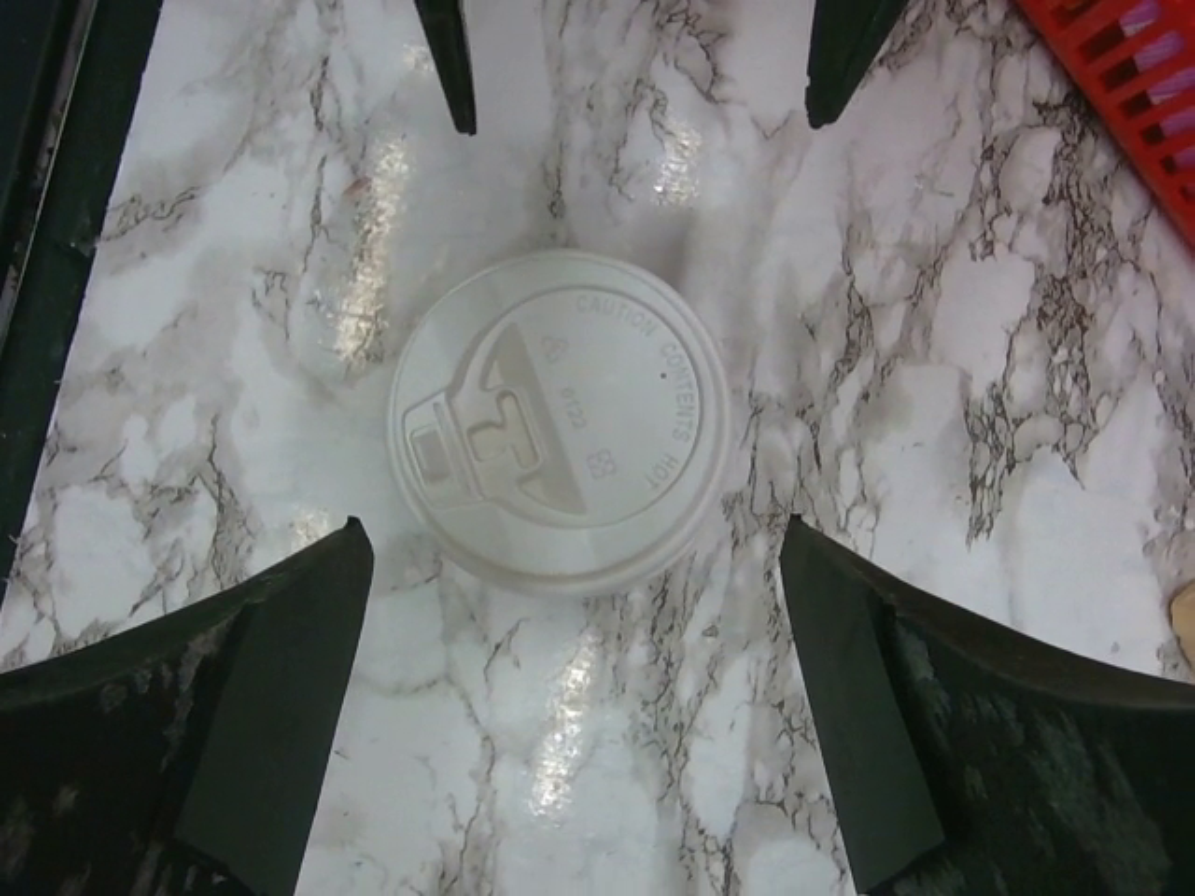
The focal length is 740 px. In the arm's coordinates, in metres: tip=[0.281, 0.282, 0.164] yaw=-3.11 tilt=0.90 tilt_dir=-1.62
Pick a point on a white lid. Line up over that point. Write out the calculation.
White lid: at (561, 420)
Spot straight below the gripper: (565, 537)
Gap right in the picture ≈ -0.001 m
Gap up in the picture ≈ 0.027 m
Picture right, in the arm's axes = (cos(yaw), sin(yaw)) = (cos(-3.11), sin(-3.11)) = (-1.000, -0.032)
Picture up, in the arm's axes = (-sin(yaw), cos(yaw)) = (0.032, -1.000)
Move = gap right · picture right + gap up · picture up = -0.001 · (-1.000, -0.032) + 0.027 · (0.032, -1.000) = (0.002, -0.027) m
New position = tip + move = (0.281, 0.282) + (0.002, -0.027) = (0.283, 0.255) m
Distance to move = √(0.002² + (-0.027)²) = 0.027 m
Lined up already (within 0.02 m)? 0.027 ≥ 0.02, so no
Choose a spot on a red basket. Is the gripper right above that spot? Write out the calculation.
Red basket: at (1119, 75)
Spot straight below the gripper: (565, 537)
Gap right in the picture ≈ 0.229 m
Gap up in the picture ≈ 0.173 m
Picture right, in the arm's axes = (cos(yaw), sin(yaw)) = (cos(-3.11), sin(-3.11)) = (-1.000, -0.032)
Picture up, in the arm's axes = (-sin(yaw), cos(yaw)) = (0.032, -1.000)
Move = gap right · picture right + gap up · picture up = 0.229 · (-1.000, -0.032) + 0.173 · (0.032, -1.000) = (-0.223, -0.180) m
New position = tip + move = (0.281, 0.282) + (-0.223, -0.180) = (0.058, 0.102) m
Distance to move = √((-0.223)² + (-0.180)²) = 0.287 m
Lined up (within 0.02 m)? 0.287 ≥ 0.02, so no
